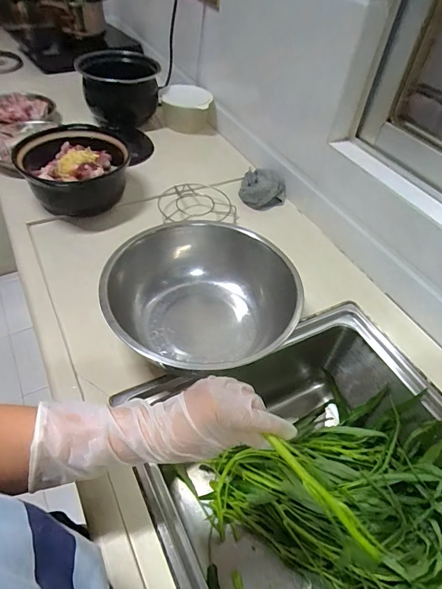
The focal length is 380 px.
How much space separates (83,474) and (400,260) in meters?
0.60

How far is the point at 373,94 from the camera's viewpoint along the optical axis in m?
0.66

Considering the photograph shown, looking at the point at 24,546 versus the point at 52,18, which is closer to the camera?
the point at 24,546

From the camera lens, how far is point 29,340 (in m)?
1.61

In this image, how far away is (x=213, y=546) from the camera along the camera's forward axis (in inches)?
21.99

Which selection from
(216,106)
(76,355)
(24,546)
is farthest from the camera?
(216,106)

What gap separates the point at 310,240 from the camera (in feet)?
2.59

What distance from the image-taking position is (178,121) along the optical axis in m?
1.01

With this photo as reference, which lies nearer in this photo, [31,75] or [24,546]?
[24,546]

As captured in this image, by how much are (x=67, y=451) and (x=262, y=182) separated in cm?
67.8

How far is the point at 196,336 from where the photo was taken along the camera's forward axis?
58.8 cm

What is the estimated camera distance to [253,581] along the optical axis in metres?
0.54

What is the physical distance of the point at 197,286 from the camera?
650mm

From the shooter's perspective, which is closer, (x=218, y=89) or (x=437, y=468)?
(x=437, y=468)

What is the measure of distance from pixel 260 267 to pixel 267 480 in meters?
0.34

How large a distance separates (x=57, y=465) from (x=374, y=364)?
1.639ft

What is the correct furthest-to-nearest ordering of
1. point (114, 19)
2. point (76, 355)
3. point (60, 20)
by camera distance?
1. point (114, 19)
2. point (60, 20)
3. point (76, 355)

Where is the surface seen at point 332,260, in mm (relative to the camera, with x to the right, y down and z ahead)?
(222, -66, 752)

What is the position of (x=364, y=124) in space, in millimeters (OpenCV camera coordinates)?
(260, -308, 693)

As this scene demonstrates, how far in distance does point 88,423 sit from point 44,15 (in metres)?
1.49

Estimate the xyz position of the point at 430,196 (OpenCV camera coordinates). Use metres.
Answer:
(0.339, -0.158, 0.614)

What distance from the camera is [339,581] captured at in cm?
53.1

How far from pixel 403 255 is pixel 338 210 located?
0.523 feet
